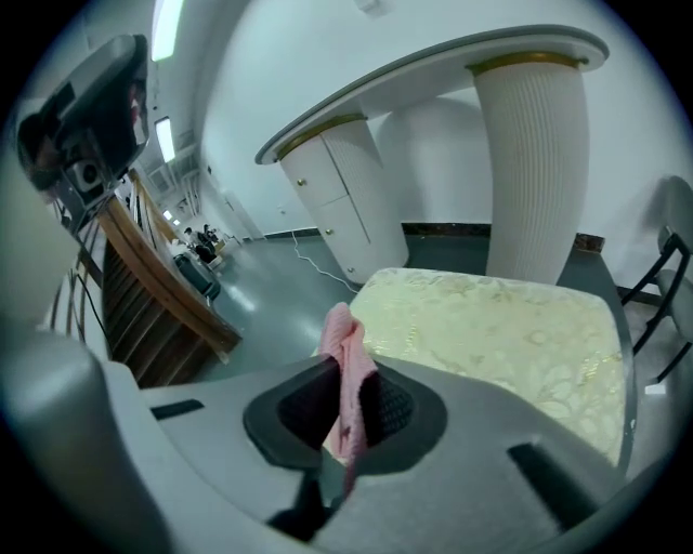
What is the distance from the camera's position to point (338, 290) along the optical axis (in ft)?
3.127

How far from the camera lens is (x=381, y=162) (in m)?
0.616

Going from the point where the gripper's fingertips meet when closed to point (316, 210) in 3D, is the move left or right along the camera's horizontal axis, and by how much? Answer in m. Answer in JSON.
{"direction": "left", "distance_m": 0.121}

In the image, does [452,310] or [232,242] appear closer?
[452,310]

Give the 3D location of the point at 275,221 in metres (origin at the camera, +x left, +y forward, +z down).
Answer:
(1.074, 2.219, -0.747)

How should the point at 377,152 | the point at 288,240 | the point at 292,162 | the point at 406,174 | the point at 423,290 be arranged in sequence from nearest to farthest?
the point at 423,290 < the point at 292,162 < the point at 377,152 < the point at 406,174 < the point at 288,240

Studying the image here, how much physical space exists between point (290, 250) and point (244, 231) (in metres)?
2.770

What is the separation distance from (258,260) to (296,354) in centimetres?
184.7

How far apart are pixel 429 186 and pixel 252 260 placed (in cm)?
243.8

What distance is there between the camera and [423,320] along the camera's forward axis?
0.539ft

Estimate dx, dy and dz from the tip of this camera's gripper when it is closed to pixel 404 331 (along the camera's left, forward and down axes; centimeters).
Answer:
(-6.8, 5.8, 1.2)

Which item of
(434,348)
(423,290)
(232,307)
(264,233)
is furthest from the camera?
(264,233)

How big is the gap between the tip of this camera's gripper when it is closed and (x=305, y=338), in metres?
0.761

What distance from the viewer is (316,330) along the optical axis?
2.599 feet

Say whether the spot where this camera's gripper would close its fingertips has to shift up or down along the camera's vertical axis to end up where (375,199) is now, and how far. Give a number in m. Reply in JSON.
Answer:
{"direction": "up", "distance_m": 0.338}

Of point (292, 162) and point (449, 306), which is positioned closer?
point (449, 306)

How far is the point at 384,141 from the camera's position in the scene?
74.0cm

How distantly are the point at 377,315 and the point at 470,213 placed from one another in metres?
0.921

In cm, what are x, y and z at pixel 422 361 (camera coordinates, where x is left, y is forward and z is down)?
(-7.0, 13.3, 8.5)

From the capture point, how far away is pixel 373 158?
54.7 centimetres

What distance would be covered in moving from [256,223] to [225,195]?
43.77 inches

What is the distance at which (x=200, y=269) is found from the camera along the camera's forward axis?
67.62 inches

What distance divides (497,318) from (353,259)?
2.123 ft

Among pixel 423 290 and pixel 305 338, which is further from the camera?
pixel 305 338

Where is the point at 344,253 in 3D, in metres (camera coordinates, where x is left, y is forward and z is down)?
(0.017, 0.747, -0.085)

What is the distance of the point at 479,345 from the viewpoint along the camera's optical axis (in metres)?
0.118

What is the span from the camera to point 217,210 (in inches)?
155.25
